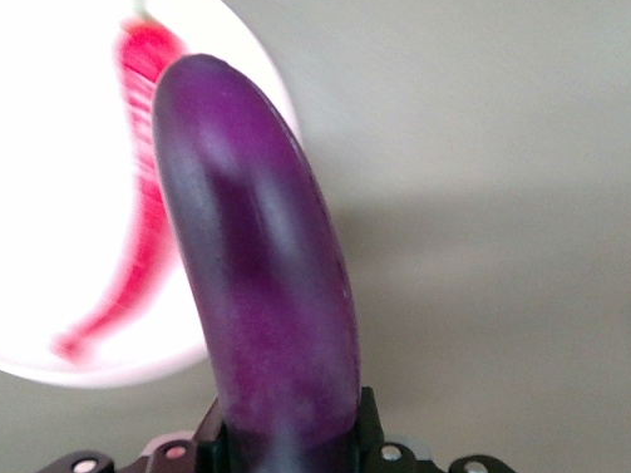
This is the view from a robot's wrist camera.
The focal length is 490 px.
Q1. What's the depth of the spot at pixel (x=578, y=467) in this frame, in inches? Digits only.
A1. 10.6

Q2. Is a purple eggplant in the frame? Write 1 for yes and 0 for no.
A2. 1

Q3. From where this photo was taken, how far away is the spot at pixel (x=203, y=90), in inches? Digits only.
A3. 3.9

